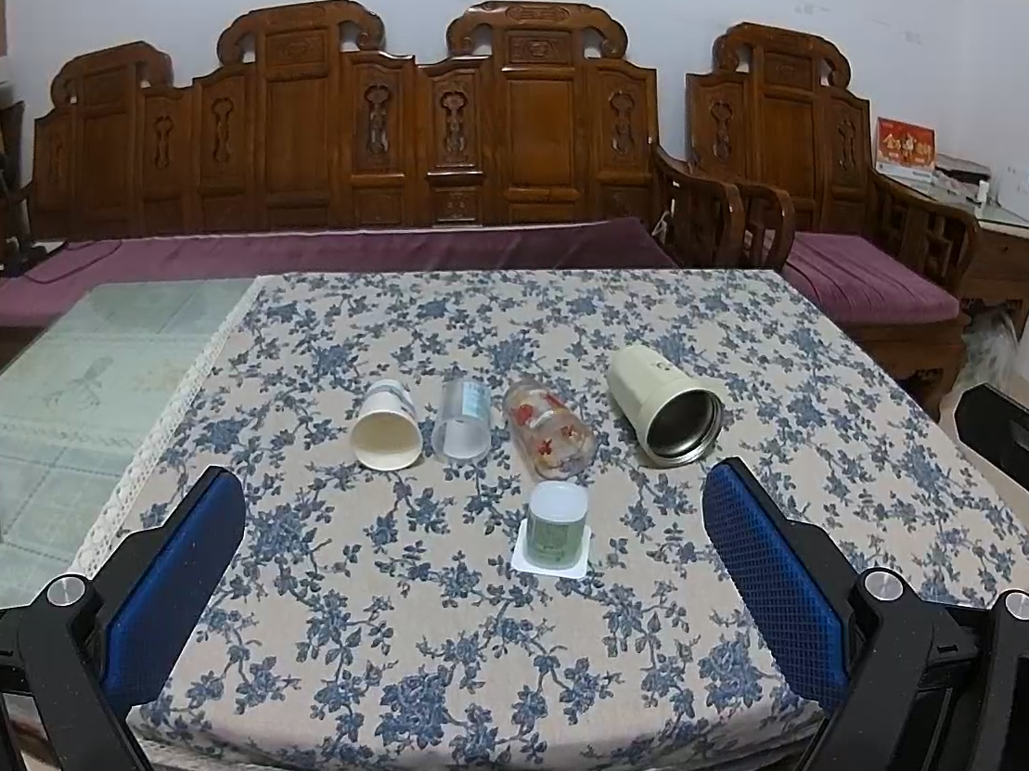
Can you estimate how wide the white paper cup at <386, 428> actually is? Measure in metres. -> 0.066
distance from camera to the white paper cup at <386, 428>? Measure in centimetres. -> 53.7
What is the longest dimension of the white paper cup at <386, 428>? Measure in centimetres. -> 9.3
